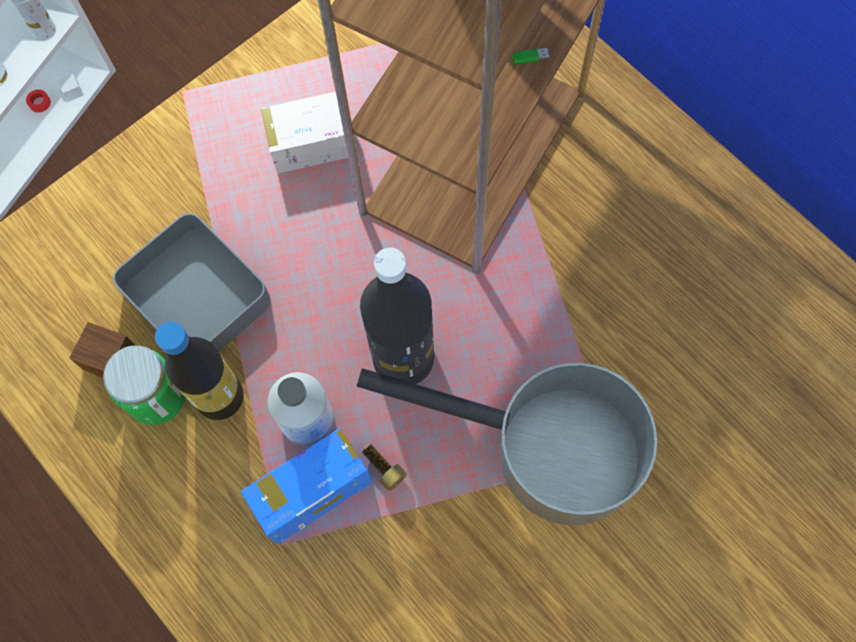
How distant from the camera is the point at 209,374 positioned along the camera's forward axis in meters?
1.095

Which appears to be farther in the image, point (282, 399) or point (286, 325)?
point (286, 325)

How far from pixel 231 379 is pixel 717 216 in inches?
25.43

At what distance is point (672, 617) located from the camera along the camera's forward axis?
1.141 metres

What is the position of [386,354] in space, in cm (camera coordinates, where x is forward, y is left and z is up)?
(112.2, 4.6, -3.7)

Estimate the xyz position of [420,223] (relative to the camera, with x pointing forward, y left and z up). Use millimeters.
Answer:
(1300, 10, 125)

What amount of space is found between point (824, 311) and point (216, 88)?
846 millimetres

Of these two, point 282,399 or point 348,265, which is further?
point 348,265

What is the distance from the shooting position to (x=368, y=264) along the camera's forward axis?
129.2 centimetres

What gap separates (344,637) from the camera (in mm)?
1141

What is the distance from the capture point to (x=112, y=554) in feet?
3.863

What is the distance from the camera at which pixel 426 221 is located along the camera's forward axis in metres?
1.301

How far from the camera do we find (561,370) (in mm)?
1155

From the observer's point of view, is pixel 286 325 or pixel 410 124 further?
pixel 286 325

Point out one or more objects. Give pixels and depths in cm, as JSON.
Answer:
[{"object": "bolt", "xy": [385, 469], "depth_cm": 118.2}, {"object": "plug", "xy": [530, 56], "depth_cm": 113.2}]

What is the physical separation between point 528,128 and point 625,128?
13.0 centimetres

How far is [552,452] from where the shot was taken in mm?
1202

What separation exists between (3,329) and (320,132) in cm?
46.8
